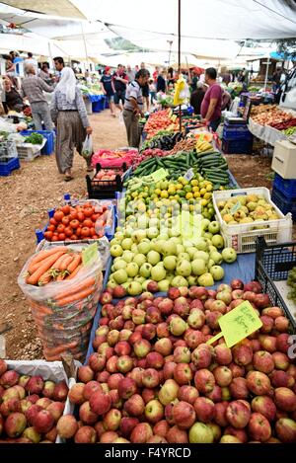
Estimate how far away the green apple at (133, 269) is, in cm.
271.3
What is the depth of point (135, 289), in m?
2.525
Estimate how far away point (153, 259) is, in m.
2.781
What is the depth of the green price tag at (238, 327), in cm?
173.7
